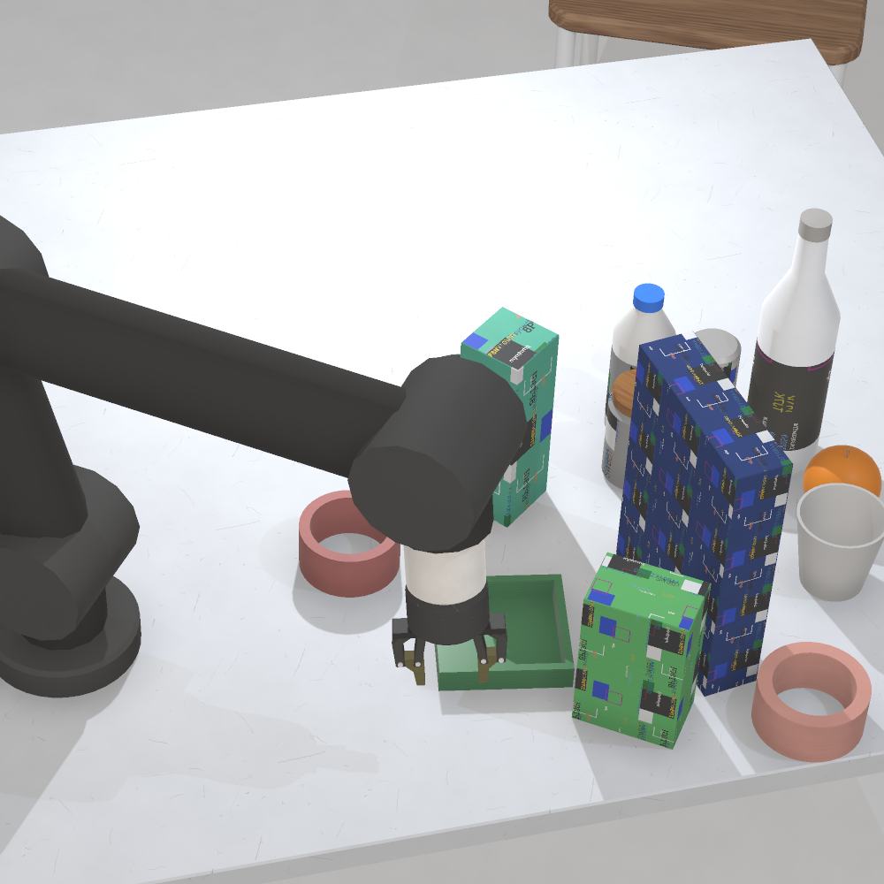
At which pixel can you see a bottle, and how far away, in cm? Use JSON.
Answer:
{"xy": [797, 346], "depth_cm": 248.7}

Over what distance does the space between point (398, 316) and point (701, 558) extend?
23.00 inches

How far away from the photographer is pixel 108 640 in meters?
2.369

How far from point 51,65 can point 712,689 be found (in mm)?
2262

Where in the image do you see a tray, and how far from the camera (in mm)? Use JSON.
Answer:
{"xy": [528, 639], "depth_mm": 2431}

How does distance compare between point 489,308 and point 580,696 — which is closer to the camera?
point 580,696

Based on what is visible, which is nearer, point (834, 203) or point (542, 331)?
point (542, 331)

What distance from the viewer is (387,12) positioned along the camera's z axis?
4435 mm

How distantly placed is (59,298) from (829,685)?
0.794 meters

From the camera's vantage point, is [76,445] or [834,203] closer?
[76,445]

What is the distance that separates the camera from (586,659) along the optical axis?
2307 millimetres

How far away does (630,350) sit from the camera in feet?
8.397

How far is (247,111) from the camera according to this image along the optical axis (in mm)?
3033

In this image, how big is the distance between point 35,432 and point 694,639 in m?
0.597

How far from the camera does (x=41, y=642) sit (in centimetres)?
235.5

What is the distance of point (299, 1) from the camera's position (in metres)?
4.451

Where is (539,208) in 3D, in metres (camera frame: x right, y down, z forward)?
(0.109, -0.261, 2.917)

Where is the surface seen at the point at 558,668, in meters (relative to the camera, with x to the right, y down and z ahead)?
(0.106, 0.206, 2.375)

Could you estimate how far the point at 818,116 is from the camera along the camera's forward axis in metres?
3.064
